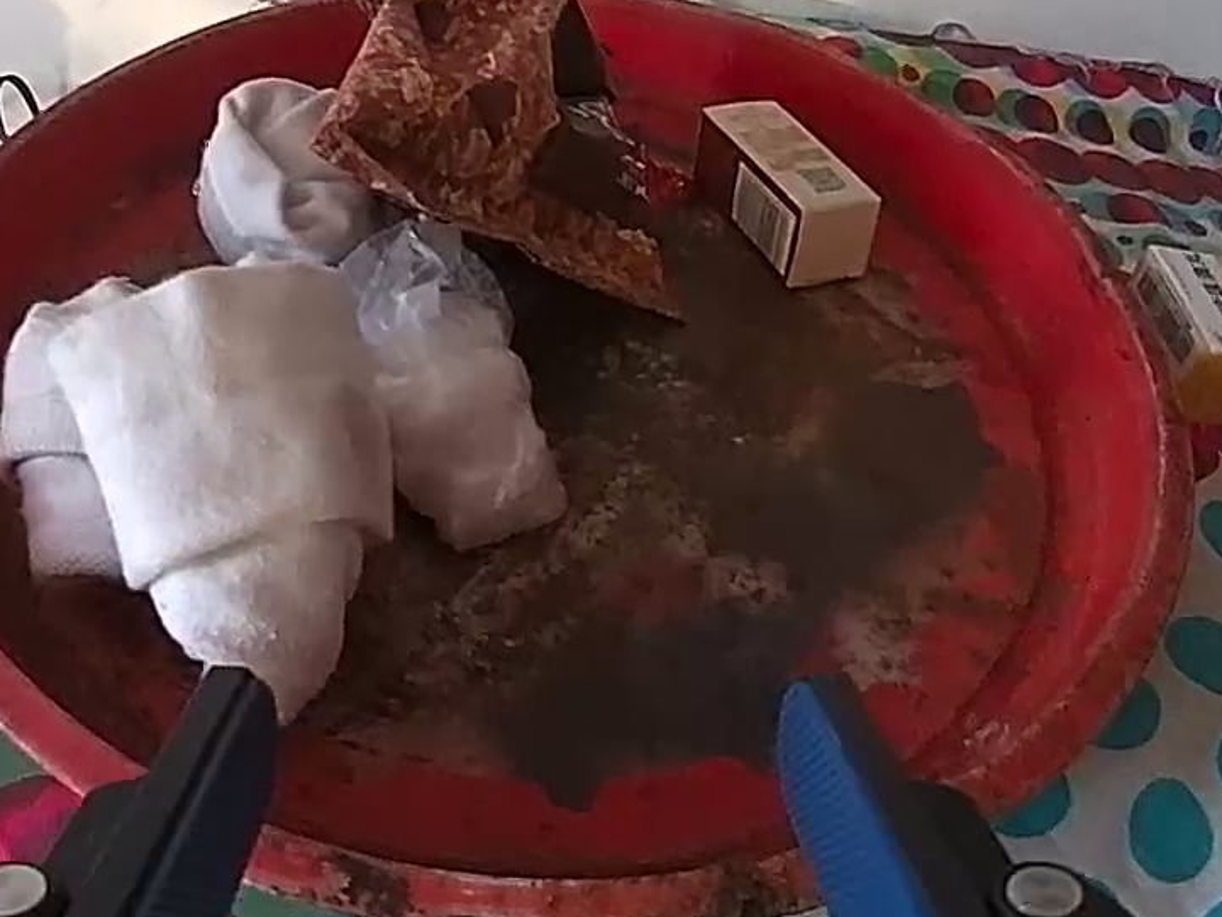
### Using the white towel at pixel (226, 407) as the baseline, is the round red tray at pixel (914, 477) closer to the camera or farther from it?
farther

### Up or down in the image: which way must the brown snack packet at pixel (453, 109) move to reach the round red tray at pixel (914, 477)?
down

### Looking at the picture, is the brown snack packet down or up from the white towel at pixel (226, 407)? Just say which.
up

### Would a person carrying the round red tray at pixel (914, 477) over to the brown snack packet have to move it toward the right or the left side of the photo?
left

